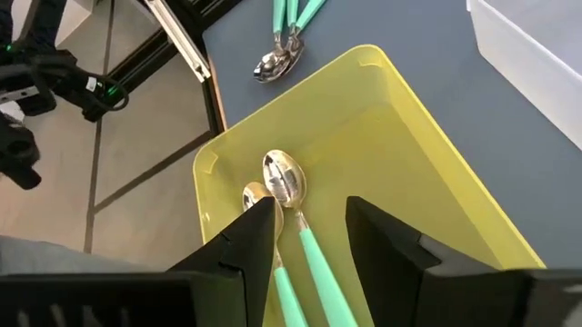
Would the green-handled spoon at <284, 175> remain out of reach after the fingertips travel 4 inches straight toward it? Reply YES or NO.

YES.

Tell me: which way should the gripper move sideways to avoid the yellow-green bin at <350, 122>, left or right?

Left.

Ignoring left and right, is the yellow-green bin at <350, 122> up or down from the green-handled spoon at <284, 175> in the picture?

Up.

